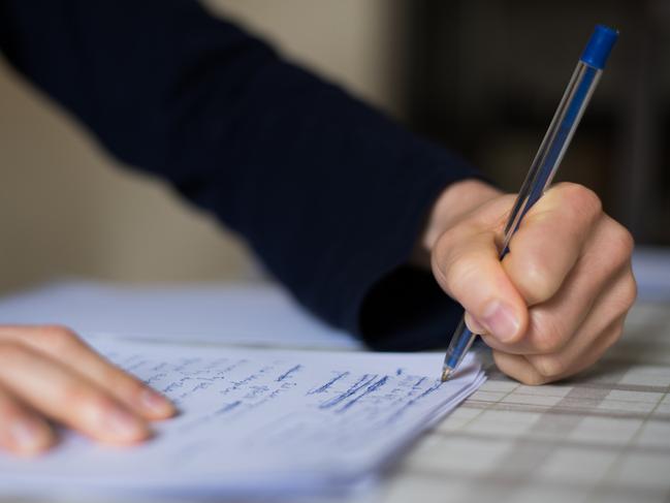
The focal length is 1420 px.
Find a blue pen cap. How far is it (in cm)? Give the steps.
Location: (599, 46)
Endpoints: (589, 65), (609, 28)
Size in pixels = √((609 − 589)² + (65 − 28)²) = 42 px
Actual size ≈ 1.4 cm
Distance from the camera = focal length × actual size / size in pixels = 1420 × 1.4 / 42 = 47.3 cm
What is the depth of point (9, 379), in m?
0.427
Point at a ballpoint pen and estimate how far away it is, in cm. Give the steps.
Location: (544, 161)
Endpoints: (442, 381), (609, 28)
Size in pixels = √((609 − 442)² + (381 − 28)²) = 391 px
Actual size ≈ 13.5 cm
Distance from the camera = focal length × actual size / size in pixels = 1420 × 13.5 / 391 = 49.0 cm
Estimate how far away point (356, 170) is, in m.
0.646
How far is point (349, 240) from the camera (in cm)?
62.8
